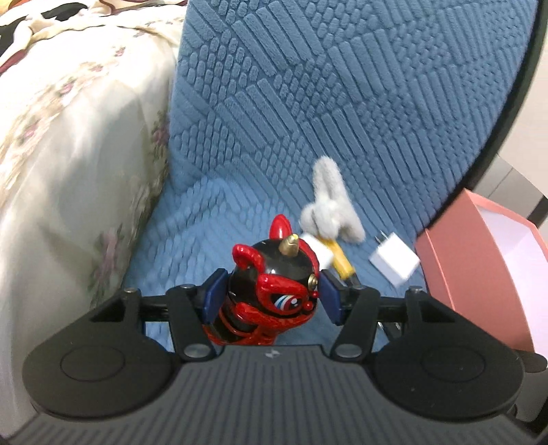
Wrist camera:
What distance is there between the surface at column 338, row 145 and the surface at column 174, row 264? Round it.
Answer:
21cm
Depth of the surface at column 338, row 145 from the viewer? Round it.
Answer:
27cm
Checking: how far is the surface at column 174, row 264 from my camera right now? Round it.
Answer:
23cm
